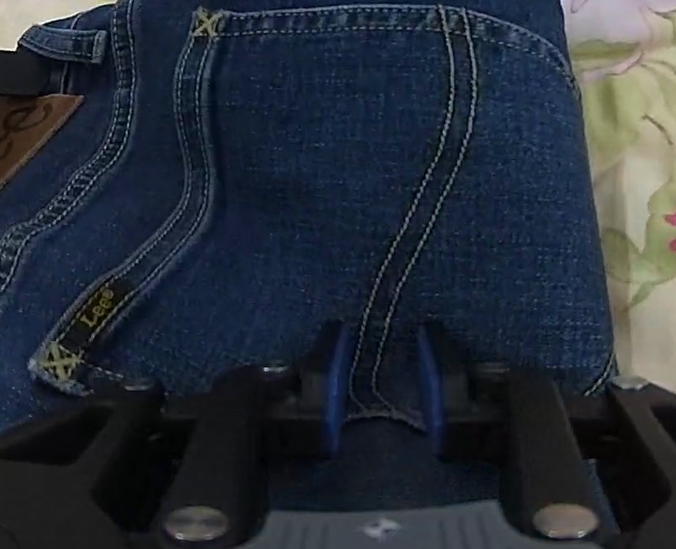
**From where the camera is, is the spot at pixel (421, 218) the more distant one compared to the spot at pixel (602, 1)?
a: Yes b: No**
b

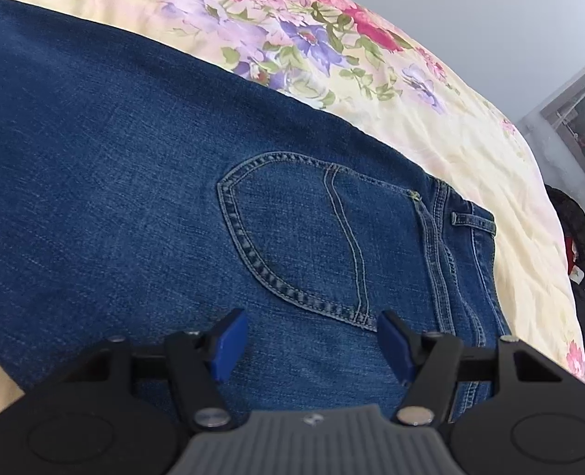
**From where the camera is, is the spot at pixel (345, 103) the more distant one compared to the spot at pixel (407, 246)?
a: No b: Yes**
b

